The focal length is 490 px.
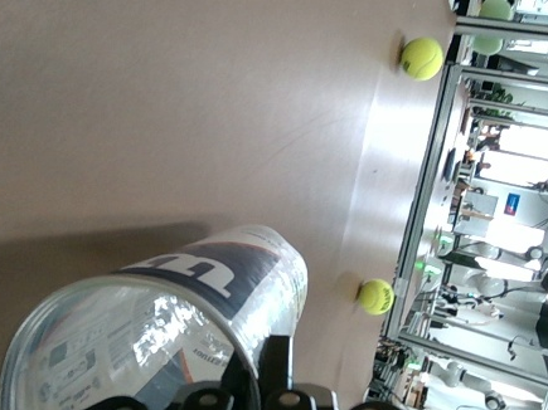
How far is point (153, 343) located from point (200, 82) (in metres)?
0.151

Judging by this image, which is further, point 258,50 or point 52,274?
point 258,50

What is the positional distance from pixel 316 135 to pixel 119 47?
0.297 metres

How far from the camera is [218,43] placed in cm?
28.7

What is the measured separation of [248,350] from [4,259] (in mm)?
112

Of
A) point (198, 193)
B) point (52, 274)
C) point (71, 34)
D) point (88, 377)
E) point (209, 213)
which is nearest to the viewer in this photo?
point (88, 377)

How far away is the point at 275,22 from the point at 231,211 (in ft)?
0.460

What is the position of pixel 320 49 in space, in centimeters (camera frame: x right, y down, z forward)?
(4.3, -14.2, 44.2)

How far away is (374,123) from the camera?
2.402 ft

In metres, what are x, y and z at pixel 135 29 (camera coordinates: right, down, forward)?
(-0.063, -0.080, 0.222)

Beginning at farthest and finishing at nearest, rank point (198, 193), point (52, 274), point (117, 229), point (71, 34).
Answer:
1. point (198, 193)
2. point (117, 229)
3. point (52, 274)
4. point (71, 34)

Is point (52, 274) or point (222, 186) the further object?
point (222, 186)

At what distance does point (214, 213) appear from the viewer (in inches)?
13.24

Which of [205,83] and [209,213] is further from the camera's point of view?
[209,213]

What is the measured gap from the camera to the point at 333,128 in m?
0.536

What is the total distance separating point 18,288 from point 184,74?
0.134 m

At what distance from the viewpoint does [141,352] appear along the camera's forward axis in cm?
19.3

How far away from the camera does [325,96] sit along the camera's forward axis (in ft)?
1.595

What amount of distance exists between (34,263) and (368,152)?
0.592m

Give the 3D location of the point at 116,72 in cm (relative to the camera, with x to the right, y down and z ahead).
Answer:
(-7.0, -5.9, 21.8)

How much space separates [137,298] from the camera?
0.660 ft

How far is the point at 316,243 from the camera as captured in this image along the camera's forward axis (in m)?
0.589

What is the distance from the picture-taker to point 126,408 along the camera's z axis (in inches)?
4.60
